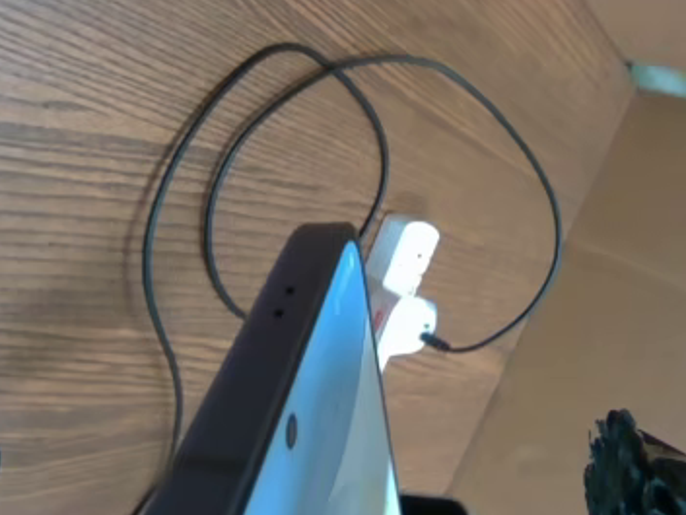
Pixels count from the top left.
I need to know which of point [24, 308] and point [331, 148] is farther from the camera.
Point [331, 148].
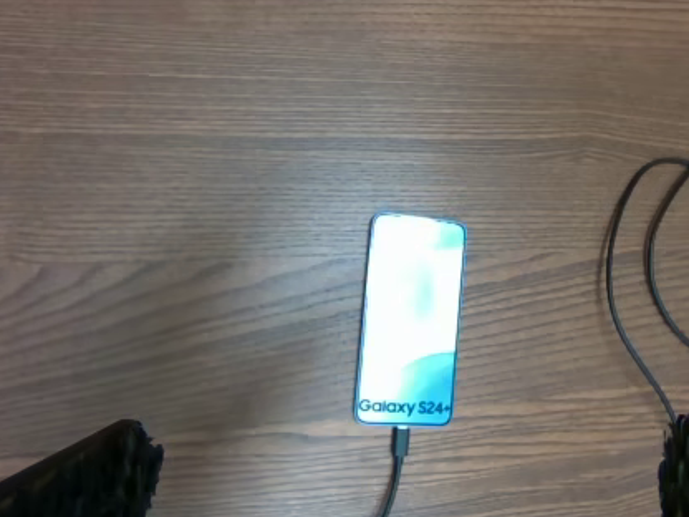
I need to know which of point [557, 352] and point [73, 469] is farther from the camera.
Point [557, 352].
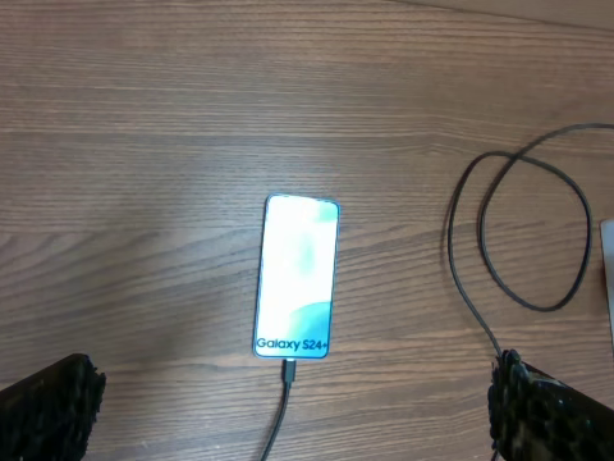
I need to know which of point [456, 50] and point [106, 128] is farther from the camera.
Point [456, 50].
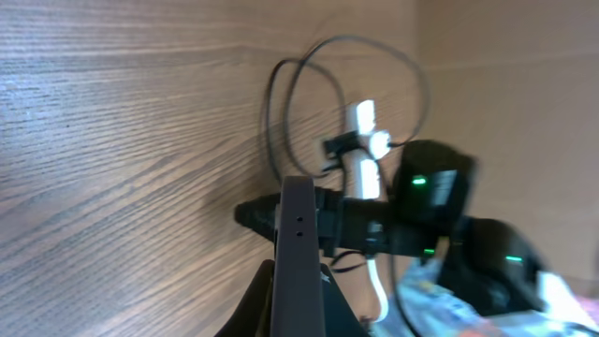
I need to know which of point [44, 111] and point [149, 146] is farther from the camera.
Point [149, 146].
